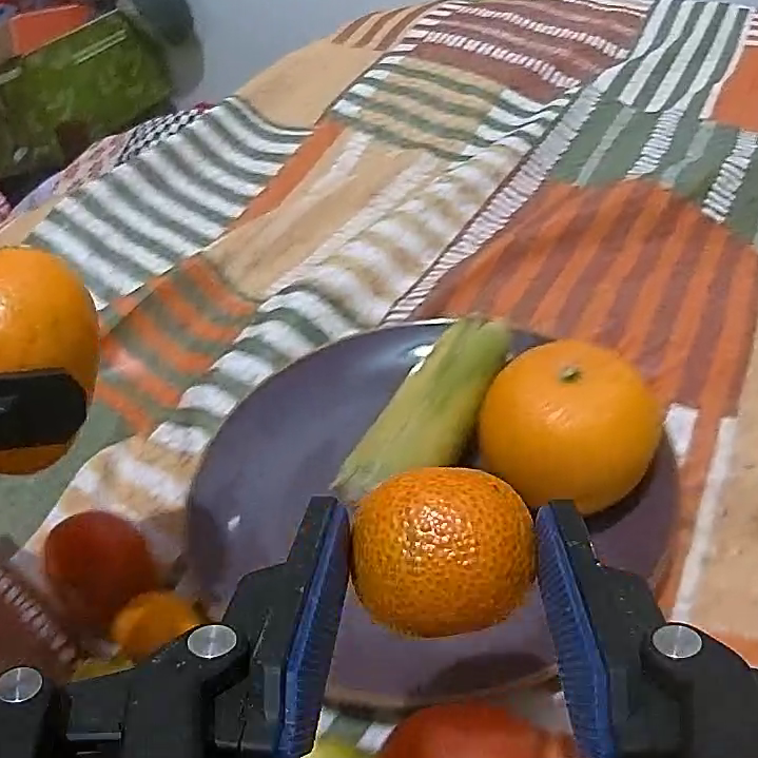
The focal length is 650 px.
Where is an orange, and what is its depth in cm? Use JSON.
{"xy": [441, 540], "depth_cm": 11.0}
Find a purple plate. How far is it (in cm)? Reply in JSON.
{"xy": [276, 454], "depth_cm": 27.5}
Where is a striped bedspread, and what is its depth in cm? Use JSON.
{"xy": [721, 193], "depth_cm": 39.1}
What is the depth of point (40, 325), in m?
0.141
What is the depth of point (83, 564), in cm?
20.2
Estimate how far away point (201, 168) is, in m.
0.465
